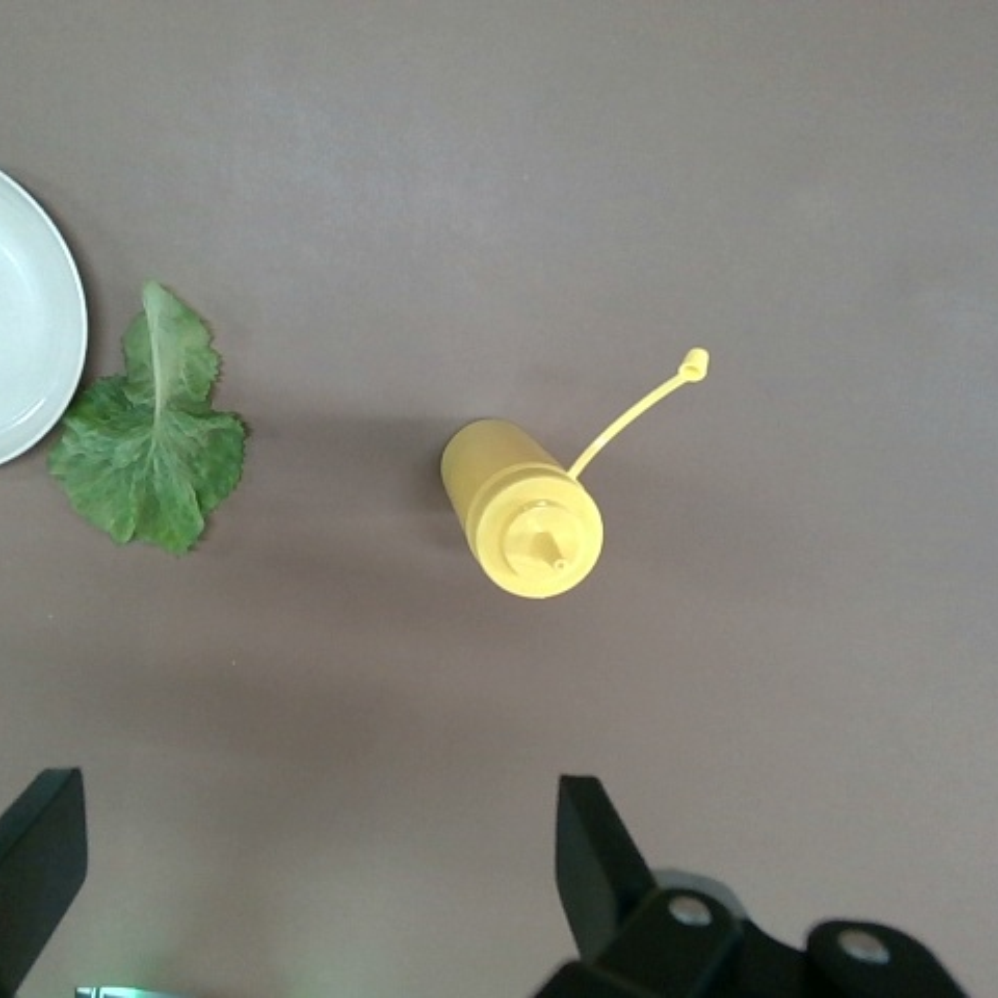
Input: Which is nearer the left edge of the frame, the yellow squeeze bottle at x=531, y=520 or the lettuce leaf?
Output: the lettuce leaf
Input: If the yellow squeeze bottle at x=531, y=520 and the lettuce leaf traded places, would the lettuce leaf end up to the right or left of the yellow squeeze bottle at x=531, y=520?
Output: right
